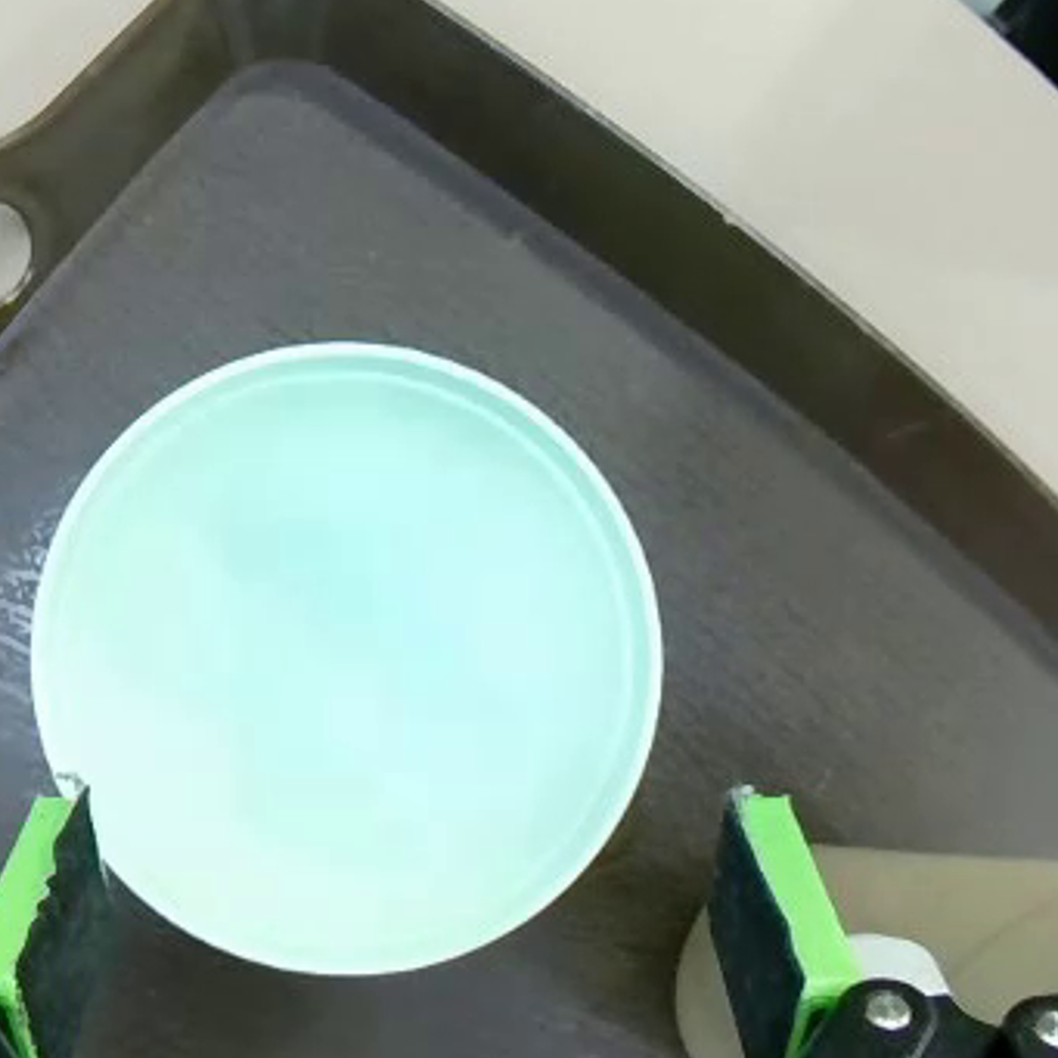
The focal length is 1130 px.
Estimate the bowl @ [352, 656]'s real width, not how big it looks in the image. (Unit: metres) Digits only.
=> 0.11
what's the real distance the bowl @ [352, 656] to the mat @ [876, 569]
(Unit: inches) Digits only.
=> 5
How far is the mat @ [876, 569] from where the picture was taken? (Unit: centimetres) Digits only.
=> 26
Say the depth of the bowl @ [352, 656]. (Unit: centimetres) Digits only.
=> 22
